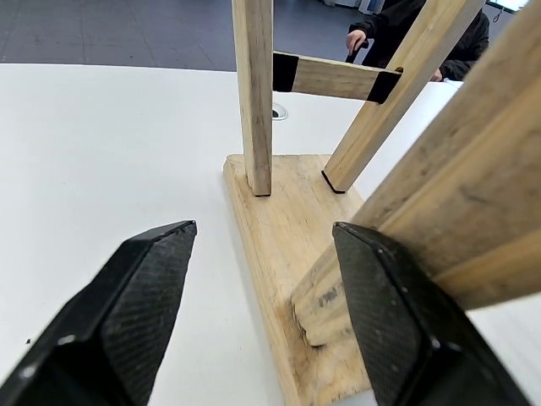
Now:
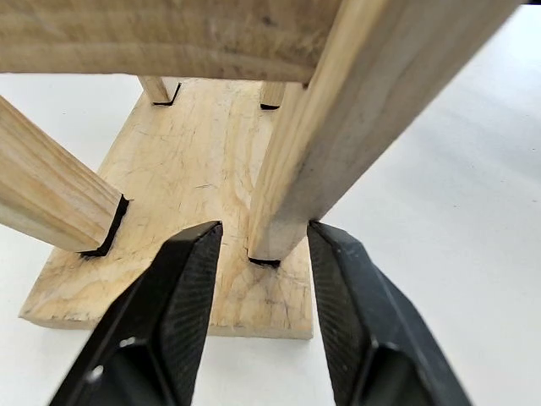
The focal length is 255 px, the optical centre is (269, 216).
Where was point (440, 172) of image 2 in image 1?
hidden
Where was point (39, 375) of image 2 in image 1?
[69, 275]
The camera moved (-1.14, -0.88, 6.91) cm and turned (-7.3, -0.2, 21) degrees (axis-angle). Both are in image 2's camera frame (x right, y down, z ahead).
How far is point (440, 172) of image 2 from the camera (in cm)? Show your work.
Same point in image 1: hidden, so can't triangulate
Depth ≈ 20.2 cm
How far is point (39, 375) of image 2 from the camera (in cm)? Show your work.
Same point in image 1: (69, 275)
Lens distortion: small
Without the rotation = (69, 275) rotated by (7.3, 0.2, -21) degrees = (105, 306)
Shift in y = 306 - 375 = -69 px
Pixels from centre = 306 - 216 = 90 px
Depth = (focal length · move down - pixels from centre · move ahead) / shift = (255 · (-0.88) - 90 · 6.91) / (-69) = (-224.4 - 621.9) / (-69) = -846.3 / (-69) = 12.3 cm
